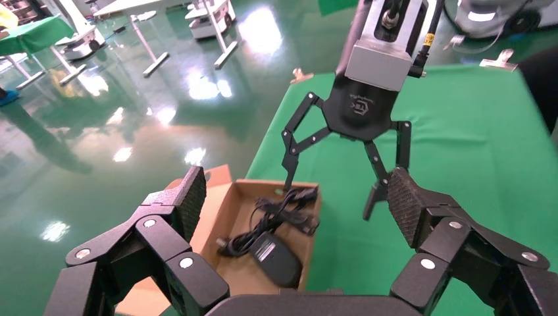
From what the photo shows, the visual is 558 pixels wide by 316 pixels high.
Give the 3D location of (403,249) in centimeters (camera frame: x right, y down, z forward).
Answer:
(18.6, 13.1, 40.8)

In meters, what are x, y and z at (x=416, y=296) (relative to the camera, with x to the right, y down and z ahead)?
(0.037, 0.036, 0.074)

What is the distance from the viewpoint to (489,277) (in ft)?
0.318

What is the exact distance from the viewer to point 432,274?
0.265 feet

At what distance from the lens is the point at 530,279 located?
8.3cm

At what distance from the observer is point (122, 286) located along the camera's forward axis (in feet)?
0.330

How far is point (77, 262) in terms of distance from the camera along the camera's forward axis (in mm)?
88

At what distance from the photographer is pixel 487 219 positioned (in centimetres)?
41.0

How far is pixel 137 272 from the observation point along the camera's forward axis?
103mm

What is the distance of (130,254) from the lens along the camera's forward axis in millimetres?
98

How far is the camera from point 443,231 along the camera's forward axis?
0.099 metres
